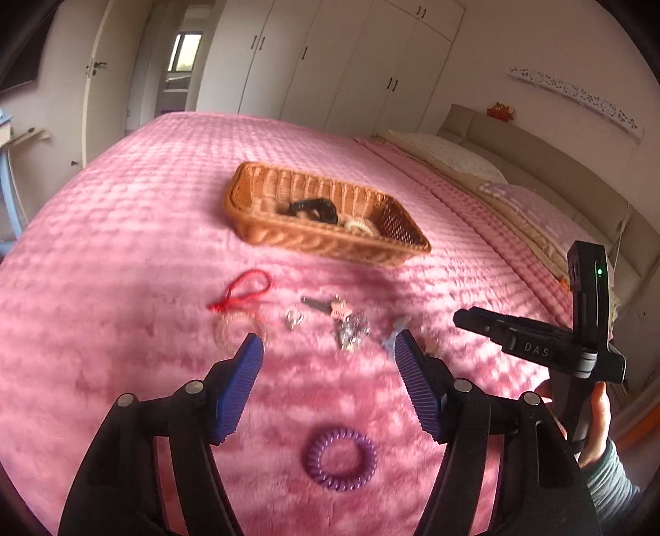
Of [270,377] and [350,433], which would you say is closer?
[350,433]

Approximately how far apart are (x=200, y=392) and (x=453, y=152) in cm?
146.5

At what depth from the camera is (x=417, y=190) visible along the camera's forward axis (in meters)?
0.870

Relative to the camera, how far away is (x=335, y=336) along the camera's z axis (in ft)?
0.816

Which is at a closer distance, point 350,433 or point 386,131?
point 350,433

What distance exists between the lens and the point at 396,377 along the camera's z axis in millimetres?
229

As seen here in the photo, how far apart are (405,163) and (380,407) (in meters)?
1.214

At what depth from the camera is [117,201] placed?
284 millimetres

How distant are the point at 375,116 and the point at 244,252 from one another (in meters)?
2.296

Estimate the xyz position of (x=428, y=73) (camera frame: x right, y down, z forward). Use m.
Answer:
(0.970, -1.956, 1.774)

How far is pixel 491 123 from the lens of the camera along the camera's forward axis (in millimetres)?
1310

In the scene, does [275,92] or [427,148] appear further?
[275,92]

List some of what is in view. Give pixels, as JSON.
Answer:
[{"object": "purple hair tie", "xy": [339, 459]}]

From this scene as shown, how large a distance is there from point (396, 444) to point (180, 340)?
20.1 centimetres

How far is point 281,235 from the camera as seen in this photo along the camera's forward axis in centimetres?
30.1

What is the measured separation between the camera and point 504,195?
2.738 feet

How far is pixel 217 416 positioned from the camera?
65 mm

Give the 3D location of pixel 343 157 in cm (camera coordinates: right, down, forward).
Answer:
(5.2, -43.3, 88.1)
